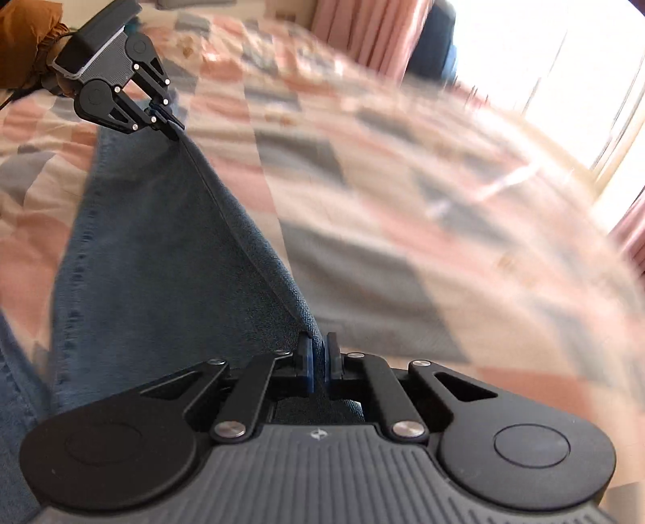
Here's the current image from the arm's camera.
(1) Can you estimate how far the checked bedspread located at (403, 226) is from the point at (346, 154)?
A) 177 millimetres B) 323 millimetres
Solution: A)
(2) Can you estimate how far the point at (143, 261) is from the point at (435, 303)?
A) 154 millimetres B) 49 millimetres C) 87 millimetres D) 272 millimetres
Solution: D)
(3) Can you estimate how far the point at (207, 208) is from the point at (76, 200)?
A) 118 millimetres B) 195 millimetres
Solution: B)
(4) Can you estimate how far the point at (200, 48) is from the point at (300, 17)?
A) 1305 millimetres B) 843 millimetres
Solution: A)
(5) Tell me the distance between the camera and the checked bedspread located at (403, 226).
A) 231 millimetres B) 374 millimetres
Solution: B)
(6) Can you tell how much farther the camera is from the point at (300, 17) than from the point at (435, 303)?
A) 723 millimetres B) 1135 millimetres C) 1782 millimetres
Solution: B)
